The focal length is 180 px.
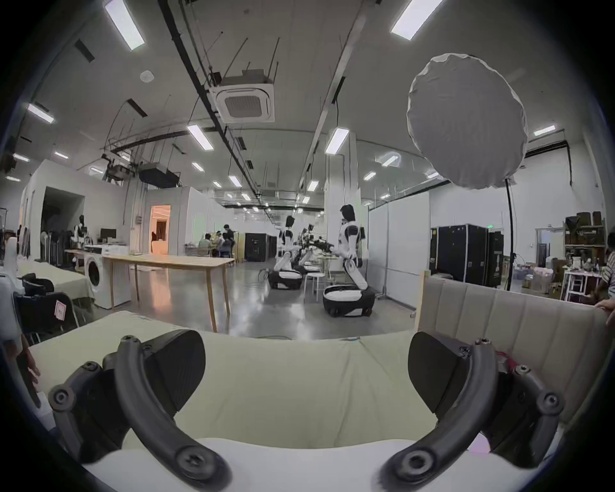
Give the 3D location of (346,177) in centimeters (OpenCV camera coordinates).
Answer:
(132.9, -235.2, 586.9)

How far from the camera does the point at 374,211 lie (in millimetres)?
3653

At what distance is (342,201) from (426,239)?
13.016 feet

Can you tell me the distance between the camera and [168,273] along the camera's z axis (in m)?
4.363

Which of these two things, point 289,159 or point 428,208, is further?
point 289,159

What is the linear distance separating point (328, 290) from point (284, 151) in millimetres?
6850

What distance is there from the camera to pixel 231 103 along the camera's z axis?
2242 millimetres

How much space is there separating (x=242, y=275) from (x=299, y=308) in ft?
9.641

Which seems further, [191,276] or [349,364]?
[191,276]

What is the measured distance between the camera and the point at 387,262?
3.118 metres

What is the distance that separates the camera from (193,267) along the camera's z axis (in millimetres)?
1505

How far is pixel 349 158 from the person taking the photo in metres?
5.853

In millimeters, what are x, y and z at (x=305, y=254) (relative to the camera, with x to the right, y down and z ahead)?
(-62, 235, 4944)

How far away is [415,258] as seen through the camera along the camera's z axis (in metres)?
2.410

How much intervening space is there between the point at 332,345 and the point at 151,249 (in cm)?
823.7

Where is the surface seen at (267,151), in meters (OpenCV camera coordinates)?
(-1.773, -4.204, 7.307)

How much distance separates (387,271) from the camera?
311.0cm

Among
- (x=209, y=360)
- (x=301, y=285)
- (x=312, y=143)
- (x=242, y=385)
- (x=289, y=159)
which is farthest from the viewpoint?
(x=289, y=159)

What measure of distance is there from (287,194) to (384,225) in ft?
22.098

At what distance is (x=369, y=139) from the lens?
6001mm

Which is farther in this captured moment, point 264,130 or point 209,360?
point 264,130

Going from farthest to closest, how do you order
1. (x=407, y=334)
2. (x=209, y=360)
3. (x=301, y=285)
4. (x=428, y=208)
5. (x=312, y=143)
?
(x=312, y=143) → (x=301, y=285) → (x=428, y=208) → (x=407, y=334) → (x=209, y=360)

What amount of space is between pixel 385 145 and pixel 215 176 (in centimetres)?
795.8
